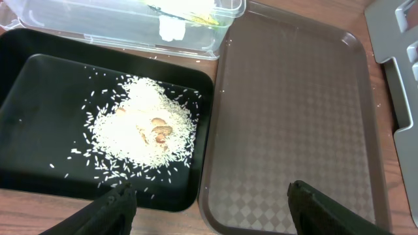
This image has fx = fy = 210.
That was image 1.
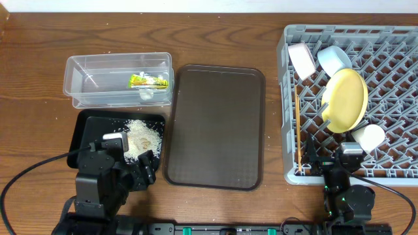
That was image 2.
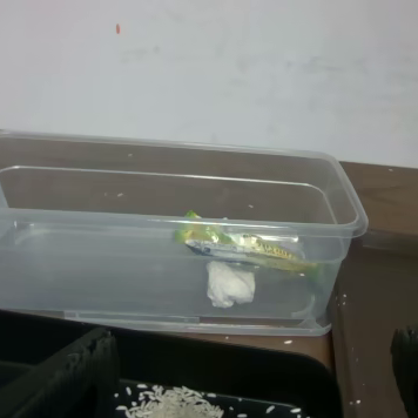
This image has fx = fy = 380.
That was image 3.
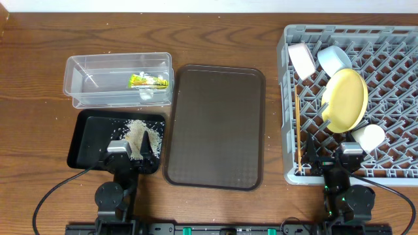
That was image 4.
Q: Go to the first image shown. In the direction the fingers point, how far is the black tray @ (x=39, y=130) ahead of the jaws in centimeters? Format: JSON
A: {"estimate_cm": 15.9}
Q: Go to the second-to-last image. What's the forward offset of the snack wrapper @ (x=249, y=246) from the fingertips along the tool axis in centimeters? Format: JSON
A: {"estimate_cm": 15.7}
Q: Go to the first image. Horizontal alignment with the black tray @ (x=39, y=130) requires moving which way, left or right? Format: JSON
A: {"estimate": "left"}
